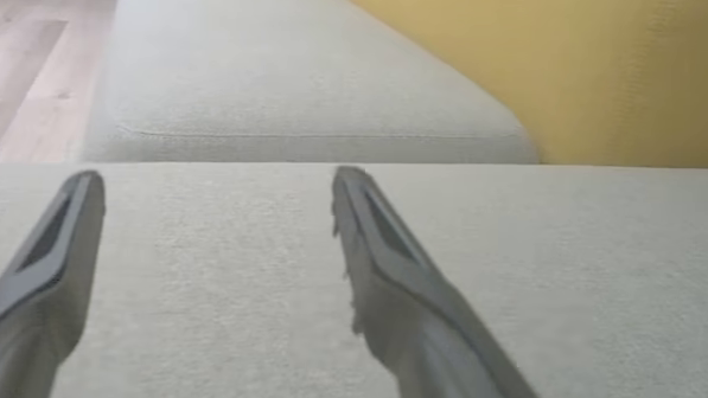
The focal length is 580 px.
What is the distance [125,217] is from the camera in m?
0.388

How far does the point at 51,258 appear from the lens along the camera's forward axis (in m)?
0.076

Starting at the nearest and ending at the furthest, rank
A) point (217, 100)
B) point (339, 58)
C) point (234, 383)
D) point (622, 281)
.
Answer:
1. point (234, 383)
2. point (622, 281)
3. point (217, 100)
4. point (339, 58)

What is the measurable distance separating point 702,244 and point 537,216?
11.3 cm

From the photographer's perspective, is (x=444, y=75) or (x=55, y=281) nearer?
(x=55, y=281)

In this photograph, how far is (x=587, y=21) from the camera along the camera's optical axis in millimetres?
766

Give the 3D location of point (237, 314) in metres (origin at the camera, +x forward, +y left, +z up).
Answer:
(0.323, 0.064, -0.064)

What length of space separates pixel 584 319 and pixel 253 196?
0.227 m

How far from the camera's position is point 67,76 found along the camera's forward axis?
63.90 inches

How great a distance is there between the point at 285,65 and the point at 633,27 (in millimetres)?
405

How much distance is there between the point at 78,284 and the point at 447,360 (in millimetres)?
51

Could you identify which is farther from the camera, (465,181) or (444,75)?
(444,75)

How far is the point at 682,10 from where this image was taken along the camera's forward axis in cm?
69.3

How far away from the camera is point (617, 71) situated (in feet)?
2.436

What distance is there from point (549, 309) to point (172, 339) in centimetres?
21.8

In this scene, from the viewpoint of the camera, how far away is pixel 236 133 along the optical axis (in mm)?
650

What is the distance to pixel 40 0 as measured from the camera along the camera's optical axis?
240.6 cm

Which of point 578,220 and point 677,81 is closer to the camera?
point 578,220

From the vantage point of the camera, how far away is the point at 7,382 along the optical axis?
2.42 inches

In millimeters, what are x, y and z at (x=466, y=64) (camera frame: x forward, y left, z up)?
(1007, -181, 224)

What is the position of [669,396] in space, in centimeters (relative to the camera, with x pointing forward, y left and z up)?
(33.7, -15.2, -9.6)

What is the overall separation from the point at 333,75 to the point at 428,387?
2.377 feet

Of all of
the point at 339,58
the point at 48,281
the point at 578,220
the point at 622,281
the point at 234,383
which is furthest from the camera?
the point at 339,58
